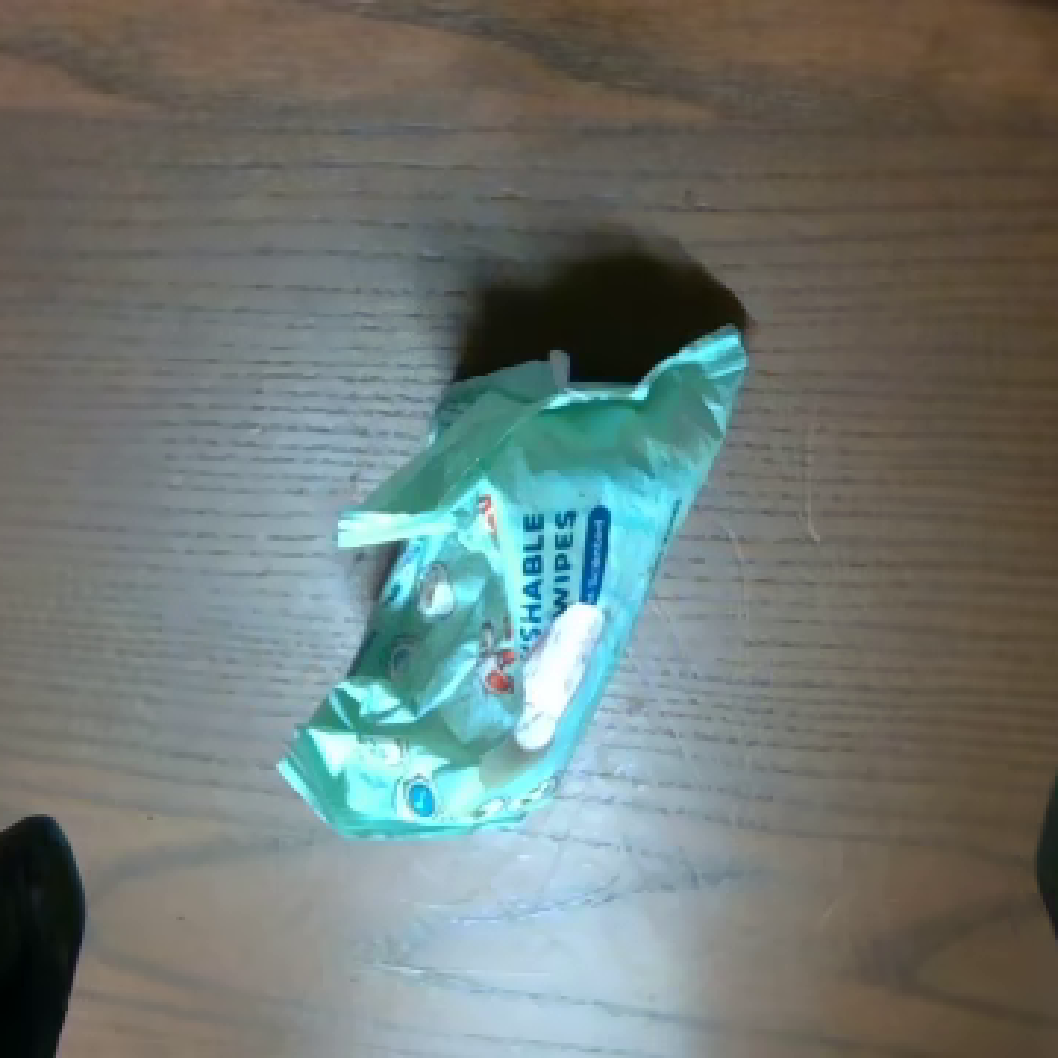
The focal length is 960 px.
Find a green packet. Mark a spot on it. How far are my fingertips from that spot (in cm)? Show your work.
Where the fingertips would meet: pixel (526, 875), depth ≈ 9.5 cm
Green packet: pixel (542, 498), depth ≈ 15.6 cm
Forward = object depth - fingertip depth = 15.6 - 9.5 = 6.1 cm
Right of the fingertips ≈ 0.2 cm
Down from the fingertips ≈ -3.9 cm
Distance = √(forward² + right² + down²) = √(6.1² + 0.2² + (-3.9)²) = 7.2 cm
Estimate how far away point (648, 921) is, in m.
0.261
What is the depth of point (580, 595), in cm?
16.4
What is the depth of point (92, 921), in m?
0.280
